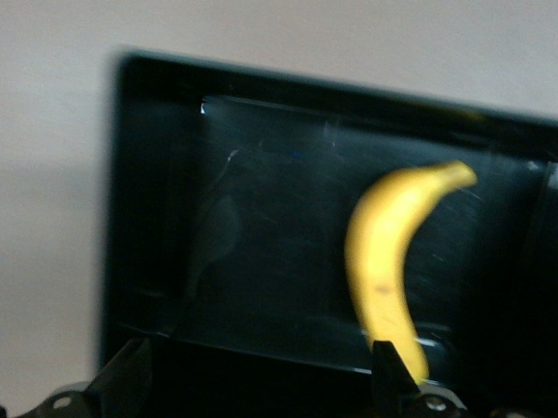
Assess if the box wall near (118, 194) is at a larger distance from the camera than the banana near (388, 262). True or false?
false
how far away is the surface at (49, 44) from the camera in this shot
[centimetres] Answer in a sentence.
The range from the camera to the surface at (49, 44) is 30.4 centimetres.
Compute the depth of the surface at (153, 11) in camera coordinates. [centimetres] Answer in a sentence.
Looking through the camera, the surface at (153, 11) is about 29.3 centimetres away.
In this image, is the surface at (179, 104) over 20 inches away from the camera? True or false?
false
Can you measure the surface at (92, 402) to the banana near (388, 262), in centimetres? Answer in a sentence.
The distance from the surface at (92, 402) to the banana near (388, 262) is 21.8 centimetres.
